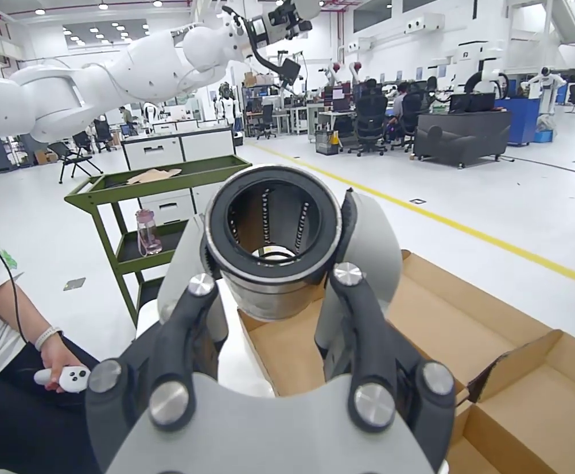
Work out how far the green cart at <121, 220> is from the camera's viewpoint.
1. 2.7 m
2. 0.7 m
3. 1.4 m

3

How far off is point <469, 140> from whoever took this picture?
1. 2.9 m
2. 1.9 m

1

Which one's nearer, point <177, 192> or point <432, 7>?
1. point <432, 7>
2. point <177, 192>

2

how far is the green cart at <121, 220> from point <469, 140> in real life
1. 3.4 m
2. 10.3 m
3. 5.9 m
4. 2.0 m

1

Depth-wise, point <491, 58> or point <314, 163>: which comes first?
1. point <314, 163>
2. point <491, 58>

2

